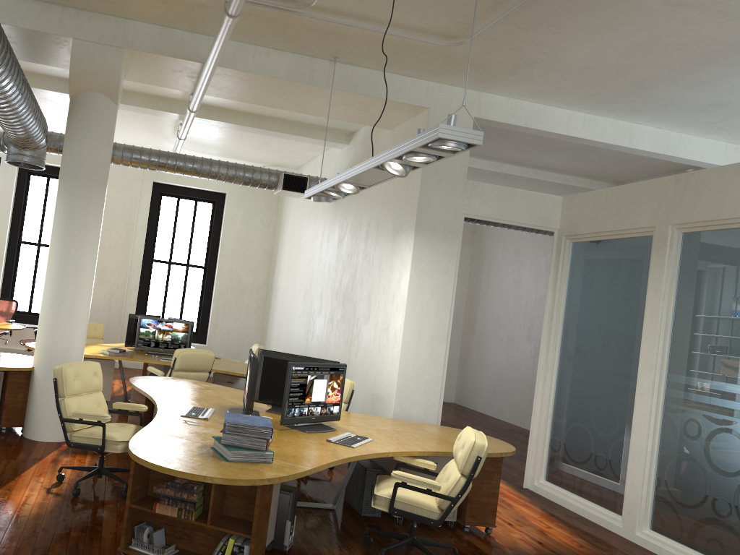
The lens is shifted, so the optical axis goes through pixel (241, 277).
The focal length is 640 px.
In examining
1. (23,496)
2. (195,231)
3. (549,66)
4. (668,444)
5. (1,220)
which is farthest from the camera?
(195,231)

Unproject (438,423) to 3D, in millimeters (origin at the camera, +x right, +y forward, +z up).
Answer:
(2203, 7192, -1642)

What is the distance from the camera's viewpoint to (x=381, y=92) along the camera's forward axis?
279 inches

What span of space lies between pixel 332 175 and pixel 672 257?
537cm

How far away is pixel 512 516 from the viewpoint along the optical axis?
619 cm

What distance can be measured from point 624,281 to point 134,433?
16.6 feet

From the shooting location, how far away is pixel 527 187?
1175 cm

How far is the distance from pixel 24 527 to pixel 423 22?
529cm

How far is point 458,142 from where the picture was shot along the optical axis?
399 centimetres

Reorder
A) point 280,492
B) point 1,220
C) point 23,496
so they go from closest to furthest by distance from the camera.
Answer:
point 280,492 < point 23,496 < point 1,220

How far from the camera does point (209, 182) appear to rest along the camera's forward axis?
539 inches

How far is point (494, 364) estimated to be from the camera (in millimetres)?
13347

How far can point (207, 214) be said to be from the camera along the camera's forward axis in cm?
2186

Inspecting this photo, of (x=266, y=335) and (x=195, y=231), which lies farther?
(x=195, y=231)

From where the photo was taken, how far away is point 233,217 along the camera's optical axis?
13.8 meters

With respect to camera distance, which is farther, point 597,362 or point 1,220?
point 1,220

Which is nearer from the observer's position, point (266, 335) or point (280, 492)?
point (280, 492)

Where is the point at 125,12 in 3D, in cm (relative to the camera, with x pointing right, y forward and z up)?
(-117, 643, 266)

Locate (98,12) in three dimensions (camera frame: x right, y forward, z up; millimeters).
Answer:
(-1458, 6519, 2694)

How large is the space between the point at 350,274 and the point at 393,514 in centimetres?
483

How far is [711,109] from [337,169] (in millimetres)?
4825

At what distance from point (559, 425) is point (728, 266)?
2522 millimetres

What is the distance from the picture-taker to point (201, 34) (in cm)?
672
